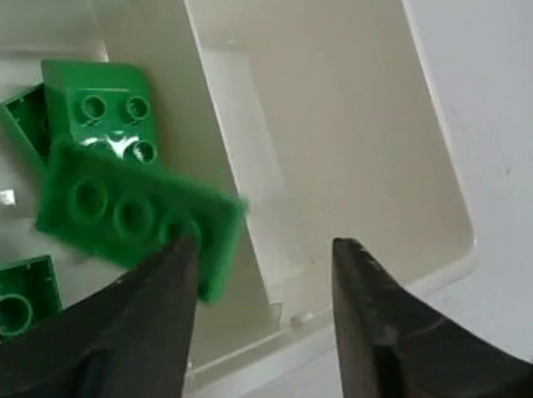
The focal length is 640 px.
For it to be horizontally centred in the picture, the small green lego @ column 22, row 113 would have to travel to the right.
The gripper is, relative to the green brick @ column 99, row 102 in this image, on the right.
